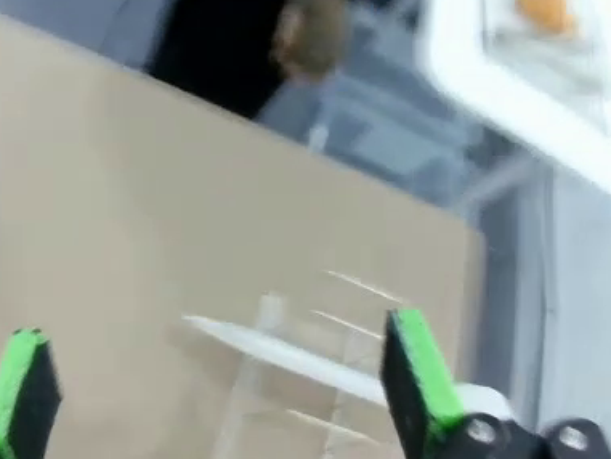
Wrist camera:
How much extra distance from the camera does the point at (340, 95) have compared with the point at (485, 23)? Tell me briefly. -> Close to 2.9 feet.
How much farther away does the point at (385, 47) sit than the point at (236, 385)? Tell me briefly. -> 4.8 feet, approximately.
Tell me how far into the scene the point at (493, 190) sits, measured from the camera. Tell me briefly. -> Approximately 3.3 feet.
Let me know the depth of the point at (392, 138). Tell me briefly. -> I'd estimate 5.6 feet.
what is distance between the point at (236, 385) and the point at (485, 23)
Tell me briefly. -> I get 2.1 feet.
